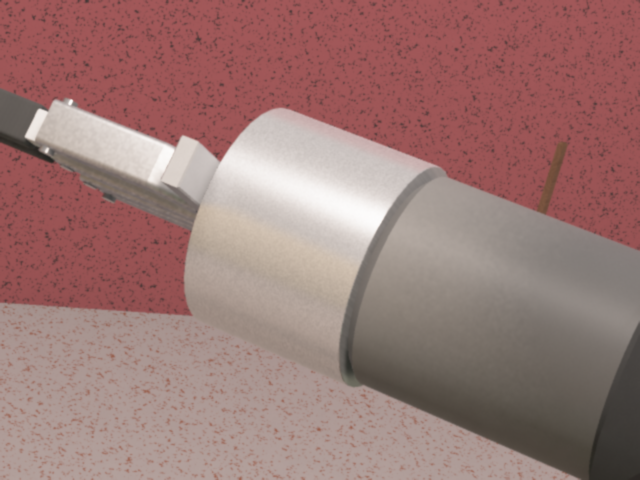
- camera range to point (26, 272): 3.1 meters
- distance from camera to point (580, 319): 0.5 meters
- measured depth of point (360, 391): 3.1 meters
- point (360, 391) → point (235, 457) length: 0.4 meters
